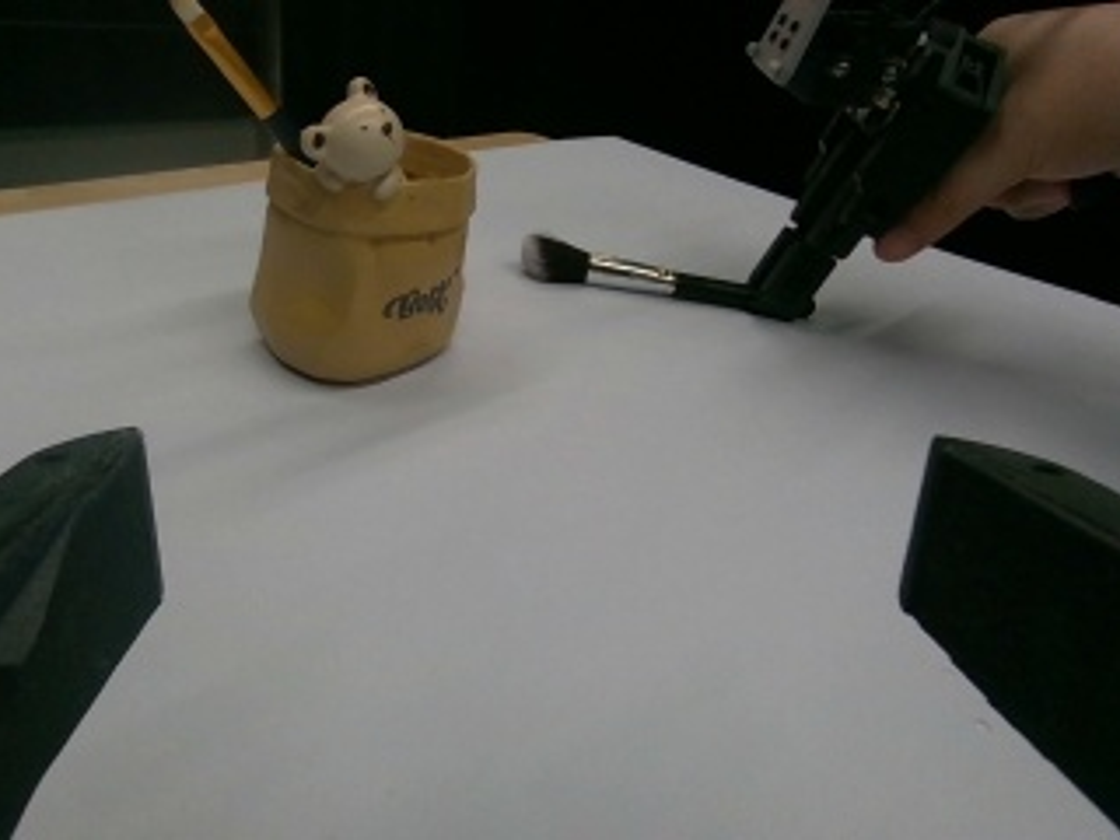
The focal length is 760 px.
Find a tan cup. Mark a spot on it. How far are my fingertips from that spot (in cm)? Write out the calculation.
Where the fingertips would meet: pixel (517, 472), depth ≈ 11.4 cm
Tan cup: pixel (355, 292), depth ≈ 26.8 cm
Ahead = object depth − fingertip depth = 26.8 − 11.4 = 15.4 cm
Right of the fingertips ≈ -4.4 cm
Down from the fingertips ≈ -5.3 cm
Distance = √(ahead² + right² + down²) = √(15.4² + (-4.4)² + (-5.3)²) = 16.9 cm
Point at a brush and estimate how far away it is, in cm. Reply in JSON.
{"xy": [211, 33], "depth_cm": 22.6}
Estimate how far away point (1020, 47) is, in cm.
30.1
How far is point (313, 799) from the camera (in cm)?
15.7
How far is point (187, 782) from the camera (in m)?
0.16
